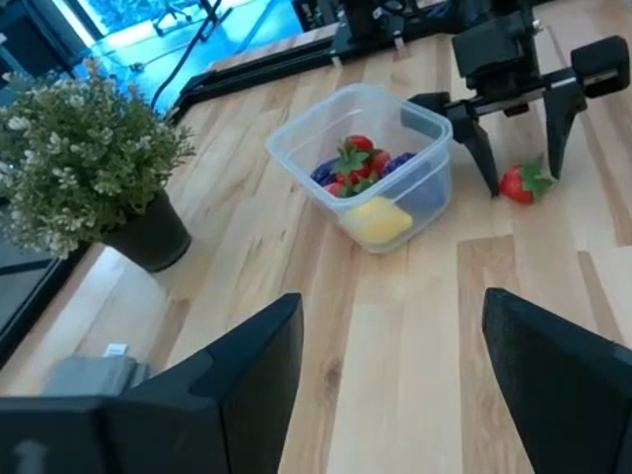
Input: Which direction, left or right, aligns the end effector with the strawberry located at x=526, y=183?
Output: Right.
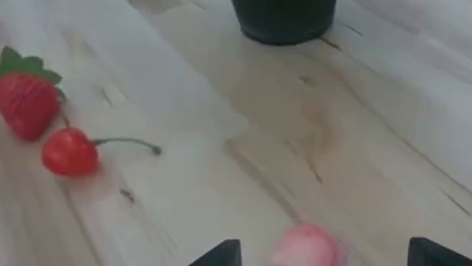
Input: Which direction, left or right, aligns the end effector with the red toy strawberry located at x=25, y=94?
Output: Left.
